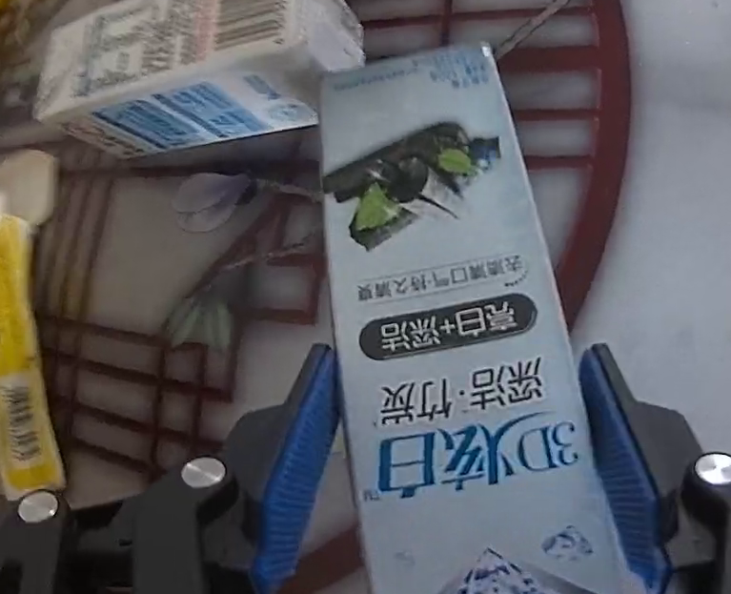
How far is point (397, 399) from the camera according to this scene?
0.355ft

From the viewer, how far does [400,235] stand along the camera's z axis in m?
0.12

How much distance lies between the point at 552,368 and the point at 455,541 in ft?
0.12

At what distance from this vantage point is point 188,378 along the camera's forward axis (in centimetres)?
19.2

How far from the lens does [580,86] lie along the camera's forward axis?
0.544 ft

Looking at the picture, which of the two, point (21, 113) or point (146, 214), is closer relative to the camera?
point (146, 214)

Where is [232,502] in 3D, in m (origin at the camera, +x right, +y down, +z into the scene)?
(-0.020, 0.030, 0.080)

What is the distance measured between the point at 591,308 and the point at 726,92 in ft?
0.27

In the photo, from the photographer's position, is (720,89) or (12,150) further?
(12,150)

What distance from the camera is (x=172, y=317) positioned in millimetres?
200

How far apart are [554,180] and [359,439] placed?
0.10 metres

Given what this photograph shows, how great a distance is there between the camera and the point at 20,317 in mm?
208

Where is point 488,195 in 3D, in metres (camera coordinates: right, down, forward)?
(0.024, -0.020, 0.113)

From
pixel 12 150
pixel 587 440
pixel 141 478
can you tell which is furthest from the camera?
pixel 12 150

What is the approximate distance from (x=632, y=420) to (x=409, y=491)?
0.04m

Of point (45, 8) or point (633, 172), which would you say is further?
point (45, 8)

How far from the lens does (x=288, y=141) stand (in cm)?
19.9

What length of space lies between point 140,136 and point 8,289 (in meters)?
0.09

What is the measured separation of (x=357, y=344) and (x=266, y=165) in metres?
0.11

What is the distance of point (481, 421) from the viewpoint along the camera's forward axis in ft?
0.34

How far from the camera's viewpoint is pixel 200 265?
200mm

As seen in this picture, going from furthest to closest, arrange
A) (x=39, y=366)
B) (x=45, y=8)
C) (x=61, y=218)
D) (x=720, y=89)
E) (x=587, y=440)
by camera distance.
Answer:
(x=45, y=8) > (x=61, y=218) > (x=39, y=366) > (x=720, y=89) > (x=587, y=440)

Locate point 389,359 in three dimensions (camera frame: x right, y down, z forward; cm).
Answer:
(0.4, 1.2, 11.0)
